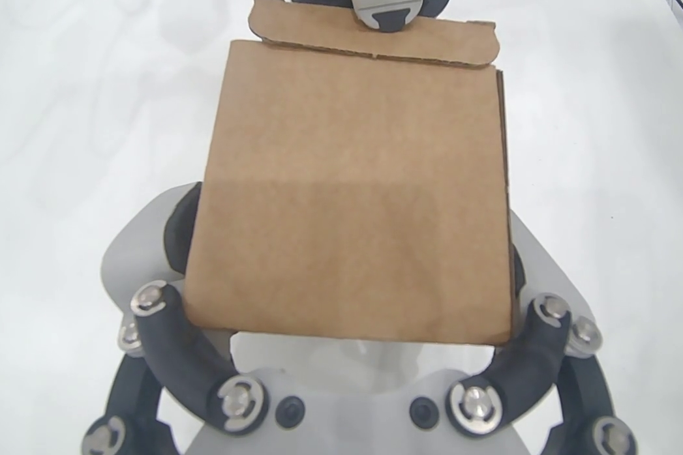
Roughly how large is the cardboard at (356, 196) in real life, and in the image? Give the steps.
Physical size ≈ 9.1 cm
Endpoints: (345, 337), (371, 31)
Size in pixels = √((371 - 345)² + (337 - 31)²) = 307 px
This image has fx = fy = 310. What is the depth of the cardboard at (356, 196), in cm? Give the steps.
Depth = focal length × physical size / size in pixels = 310 × 9.1 / 307 = 9.2 cm
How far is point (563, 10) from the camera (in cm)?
21.3
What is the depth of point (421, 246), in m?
0.09
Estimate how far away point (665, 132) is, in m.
0.19
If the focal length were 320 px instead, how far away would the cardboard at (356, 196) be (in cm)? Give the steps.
Depth = focal length × physical size / size in pixels = 320 × 9.1 / 307 = 9.5 cm
